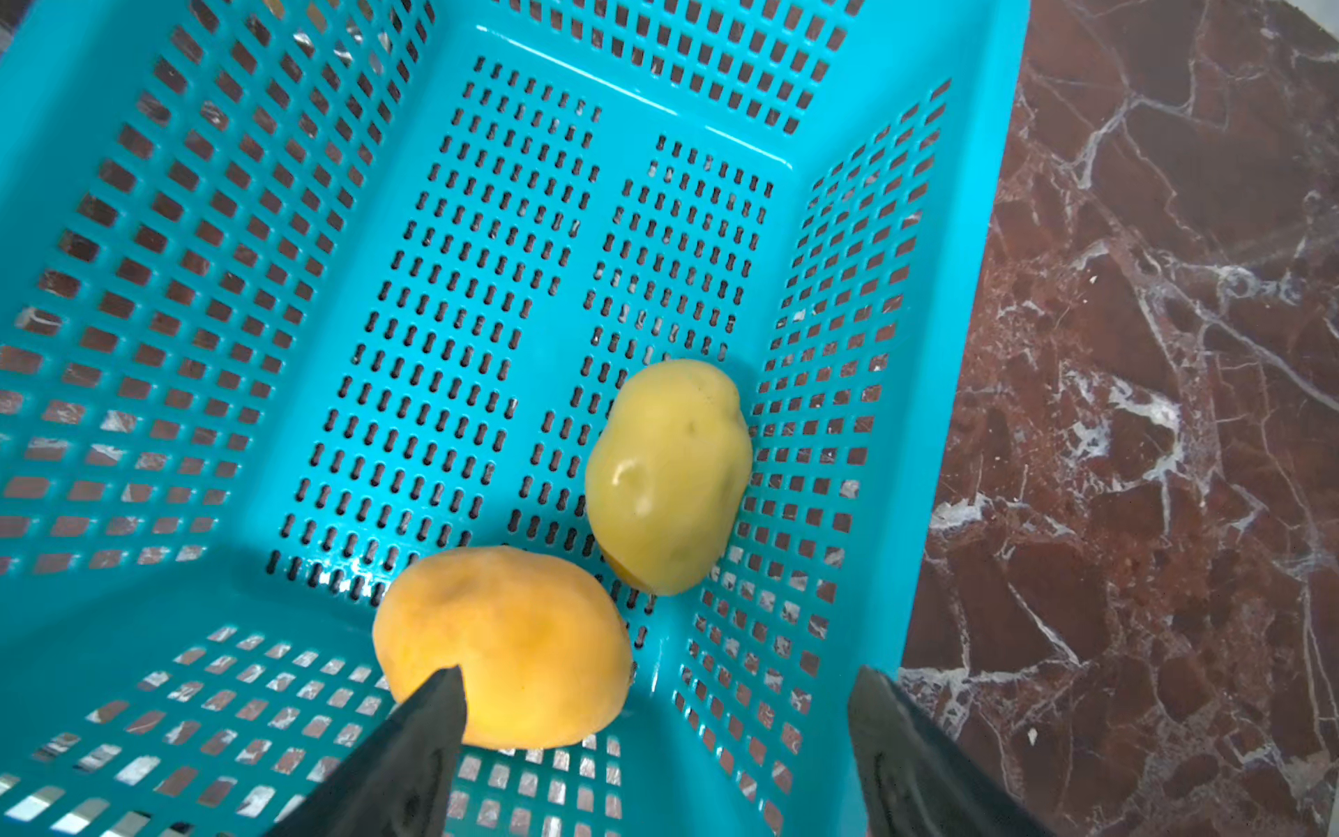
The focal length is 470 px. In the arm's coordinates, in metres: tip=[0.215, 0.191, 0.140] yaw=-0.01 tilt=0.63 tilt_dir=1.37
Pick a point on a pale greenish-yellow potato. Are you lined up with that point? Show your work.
Pale greenish-yellow potato: at (667, 476)
Where the gripper would land if it went straight down: (619, 582)
Error right in the image ≈ 0.015 m
Error up in the image ≈ 0.044 m
Image right, in the arm's axes = (cos(yaw), sin(yaw)) = (cos(-0.01), sin(-0.01)) = (1.000, -0.010)
Image up, in the arm's axes = (-sin(yaw), cos(yaw)) = (0.010, 1.000)
Move = error right × image right + error up × image up = 0.015 × (1.000, -0.010) + 0.044 × (0.010, 1.000) = (0.015, 0.044) m
Goal = tip + move = (0.215, 0.191) + (0.015, 0.044) = (0.230, 0.235) m
Distance to move = √(0.015² + 0.044²) = 0.046 m
Lined up (within 0.02 m)? 0.046 ≥ 0.02, so no
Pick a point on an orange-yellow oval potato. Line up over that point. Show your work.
Orange-yellow oval potato: at (505, 644)
Where the gripper would land if it went straight down: (619, 582)
Error right in the image ≈ -0.039 m
Error up in the image ≈ -0.007 m
Image right, in the arm's axes = (cos(yaw), sin(yaw)) = (cos(-0.01), sin(-0.01)) = (1.000, -0.010)
Image up, in the arm's axes = (-sin(yaw), cos(yaw)) = (0.010, 1.000)
Move = error right × image right + error up × image up = -0.039 × (1.000, -0.010) + (-0.007) × (0.010, 1.000) = (-0.039, -0.007) m
Goal = tip + move = (0.215, 0.191) + (-0.039, -0.007) = (0.176, 0.184) m
Distance to move = √((-0.039)² + (-0.007)²) = 0.040 m
Lined up before the move (within 0.02 m)? 0.040 ≥ 0.02, so no
